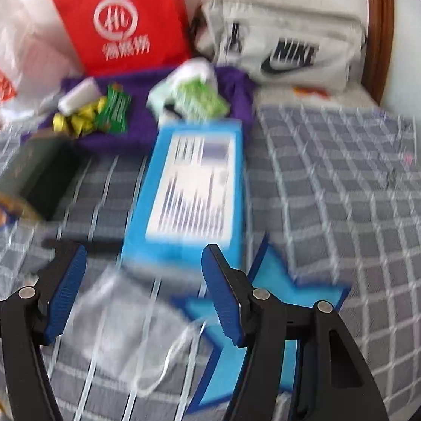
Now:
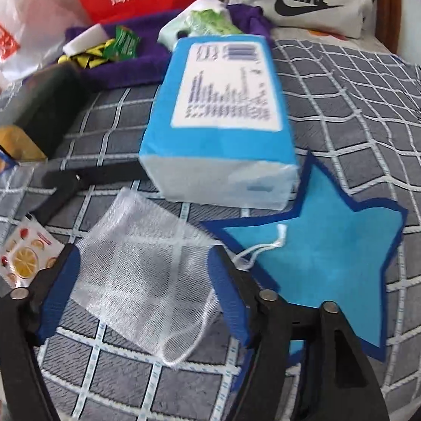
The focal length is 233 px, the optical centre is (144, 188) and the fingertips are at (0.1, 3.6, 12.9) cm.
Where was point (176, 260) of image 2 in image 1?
[147, 325]
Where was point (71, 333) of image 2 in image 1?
[69, 368]
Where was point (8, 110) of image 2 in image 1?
[10, 176]
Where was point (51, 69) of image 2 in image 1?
[48, 138]
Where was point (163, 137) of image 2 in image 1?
[139, 245]
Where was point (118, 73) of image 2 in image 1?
[108, 148]
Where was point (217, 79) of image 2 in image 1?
[188, 184]
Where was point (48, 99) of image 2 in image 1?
[45, 170]
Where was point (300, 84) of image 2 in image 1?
[272, 165]
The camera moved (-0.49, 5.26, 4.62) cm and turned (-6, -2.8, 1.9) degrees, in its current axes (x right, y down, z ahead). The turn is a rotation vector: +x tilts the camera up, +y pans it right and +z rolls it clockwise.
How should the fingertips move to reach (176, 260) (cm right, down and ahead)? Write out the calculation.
Match in image 1: (147, 325)
Lens distortion: too large to triangulate
Estimated depth ≈ 14.5 cm
Right of the camera ≈ 2.1 cm
Down from the camera ≈ 4.7 cm
Offset = (right, down, depth) - fingertips = (2.1, 4.7, 14.5) - (0.1, 3.6, 12.9) = (2.0, 1.1, 1.6) cm
Would the fingertips close on that exact spot? maybe
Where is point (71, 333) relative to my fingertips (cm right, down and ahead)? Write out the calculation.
Match in image 1: (69, 368)
Lens distortion: too large to triangulate
Estimated depth ≈ 13.8 cm
Right of the camera ≈ -5.2 cm
Down from the camera ≈ 10.5 cm
Offset = (right, down, depth) - fingertips = (-5.2, 10.5, 13.8) - (0.1, 3.6, 12.9) = (-5.3, 6.9, 0.9) cm
Would the fingertips close on that exact spot? no
